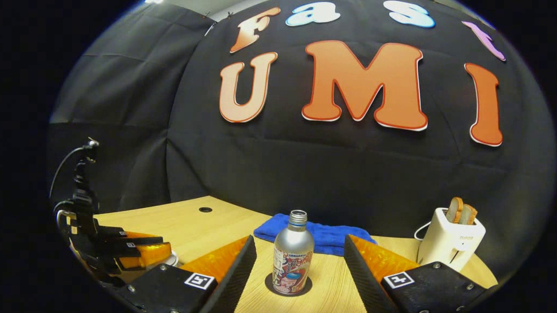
What's the distance to the folded blue towel near (x=329, y=235) from the camera position?
=> That's 42.8cm.
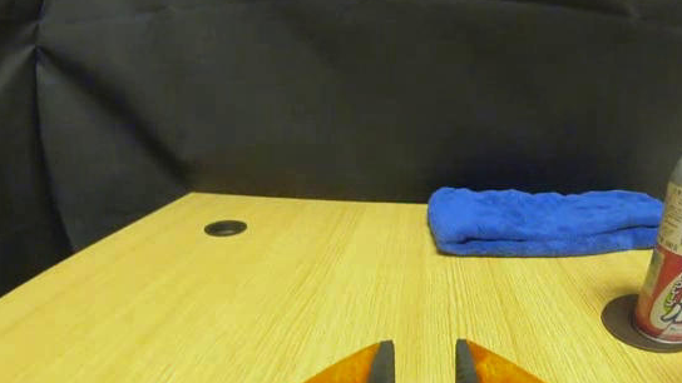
What's the distance to the wooden counter near (x=216, y=324) from the camera position?
=> That's 30.0cm.
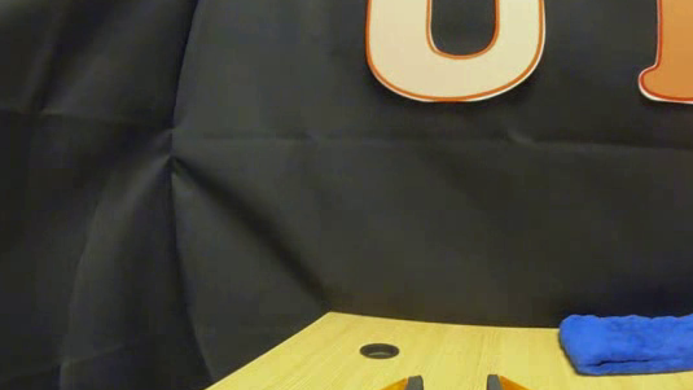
What's the distance to the spot at pixel (x=513, y=18) from the camera position?
=> That's 52.6cm.
